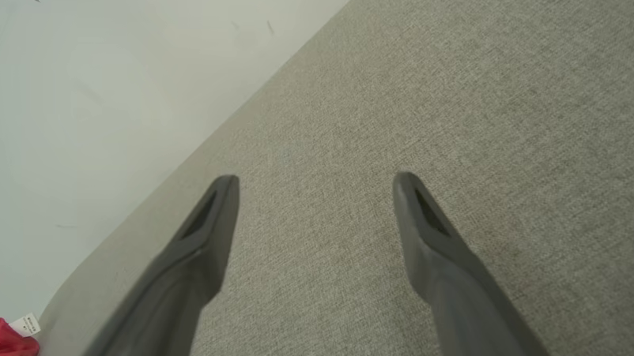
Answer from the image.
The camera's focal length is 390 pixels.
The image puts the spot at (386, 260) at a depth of 170 millimeters.
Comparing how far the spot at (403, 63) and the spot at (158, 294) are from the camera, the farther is the spot at (403, 63).
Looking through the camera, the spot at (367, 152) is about 212 millimeters away.
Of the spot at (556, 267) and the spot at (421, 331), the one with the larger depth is the spot at (421, 331).
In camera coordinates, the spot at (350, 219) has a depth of 196 millimeters.
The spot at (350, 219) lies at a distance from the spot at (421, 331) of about 67 millimeters.
